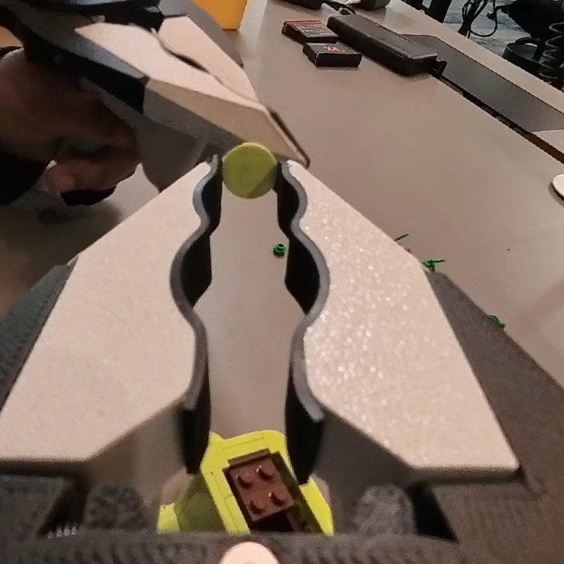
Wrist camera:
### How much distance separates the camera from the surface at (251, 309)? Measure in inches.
The depth is 10.9 in.

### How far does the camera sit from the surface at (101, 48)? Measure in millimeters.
The depth is 186 mm.

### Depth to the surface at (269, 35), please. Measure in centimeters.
Approximately 57.8 cm.

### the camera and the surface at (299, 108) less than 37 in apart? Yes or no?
yes

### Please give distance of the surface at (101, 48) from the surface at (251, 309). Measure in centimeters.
Around 14.5 cm, point to point.

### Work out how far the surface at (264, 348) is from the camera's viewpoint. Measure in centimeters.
I'd estimate 26.2 cm.

